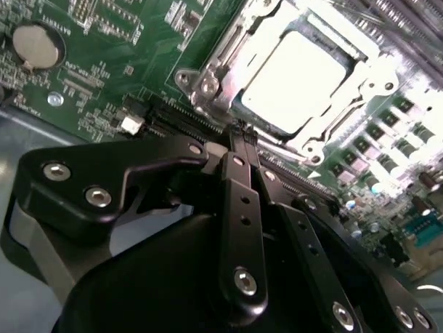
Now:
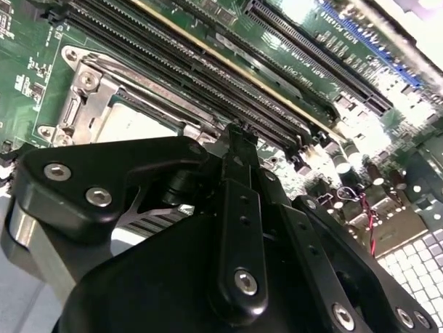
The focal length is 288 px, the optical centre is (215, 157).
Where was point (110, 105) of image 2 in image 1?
[282, 37]
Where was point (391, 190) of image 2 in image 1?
out of view
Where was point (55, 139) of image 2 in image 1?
[195, 86]
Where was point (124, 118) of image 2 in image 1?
[293, 52]
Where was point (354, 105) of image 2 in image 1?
out of view
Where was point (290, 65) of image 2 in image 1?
out of view
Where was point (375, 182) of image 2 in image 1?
out of view
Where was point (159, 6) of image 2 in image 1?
out of view
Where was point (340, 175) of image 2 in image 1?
out of view
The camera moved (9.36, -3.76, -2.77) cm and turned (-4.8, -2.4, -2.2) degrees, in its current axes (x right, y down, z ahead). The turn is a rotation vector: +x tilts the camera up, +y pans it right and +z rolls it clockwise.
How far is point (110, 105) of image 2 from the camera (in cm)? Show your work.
In image 1: (282, 37)
Lens distortion: small
Corrected for the turn = (282, 37) rotated by (4.8, 2.4, 2.2) degrees = (303, 9)
Shift in x = 303 − 110 = 193 px
Pixels from centre = 303 − 215 = 88 px
Depth = (focal length × move right − pixels from centre × move ahead) / shift = (288 × 9.36 − 88 × (-2.77)) / 193 = (2695.68 − (-243.76)) / 193 = 2939.44 / 193 = 15.2 cm
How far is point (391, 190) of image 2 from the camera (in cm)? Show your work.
In image 1: out of view, so can't triangulate
Estimated depth ≈ 18.3 cm
